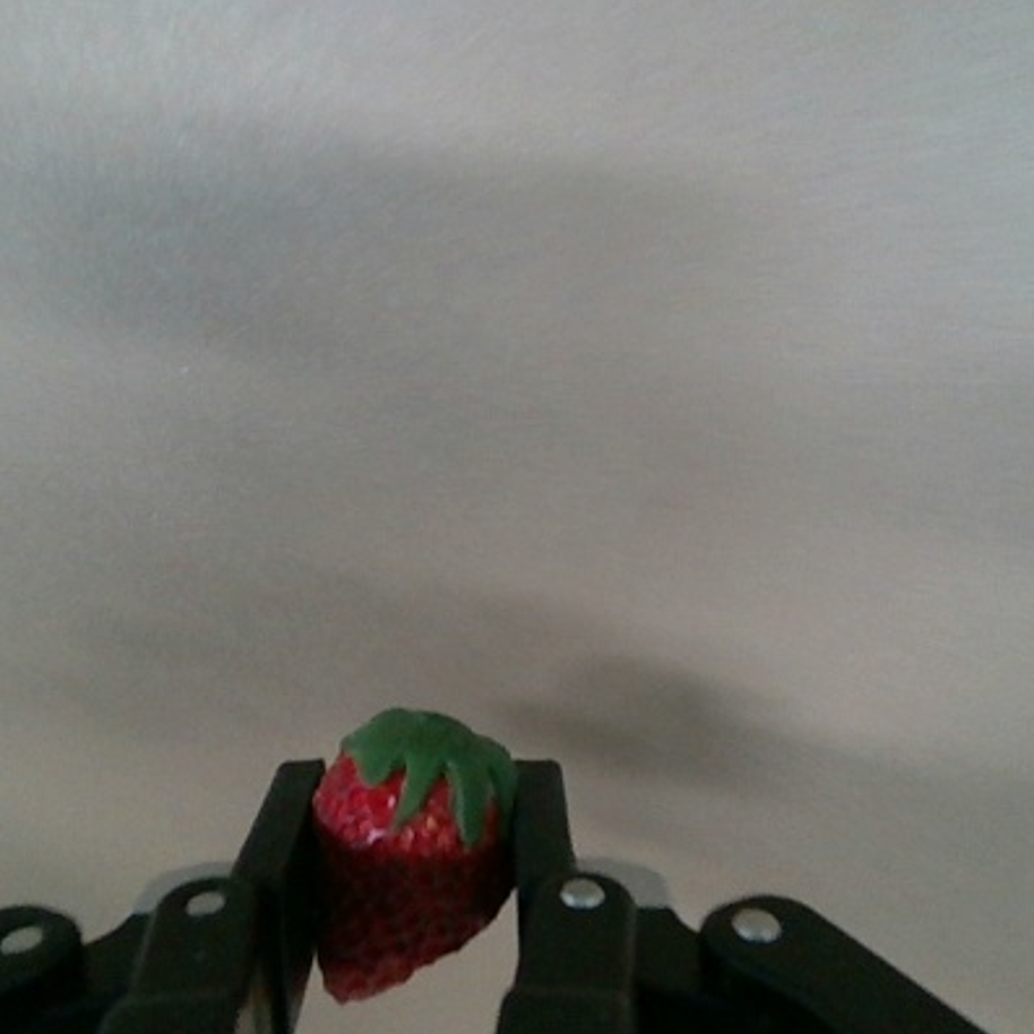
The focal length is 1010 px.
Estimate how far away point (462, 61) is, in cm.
17.1
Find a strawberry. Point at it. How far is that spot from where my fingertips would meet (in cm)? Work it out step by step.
Where the fingertips would meet: at (419, 816), depth ≈ 16.4 cm
Strawberry: at (412, 808), depth ≈ 13.6 cm
Ahead = object depth − fingertip depth = 13.6 − 16.4 = -2.8 cm
Right of the fingertips ≈ 0.1 cm
Down from the fingertips ≈ -1.1 cm
Straight-line distance = √(ahead² + right² + down²) = √((-2.8)² + 0.1² + (-1.1)²) = 3.0 cm
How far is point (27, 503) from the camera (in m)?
0.214
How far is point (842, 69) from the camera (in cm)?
15.6
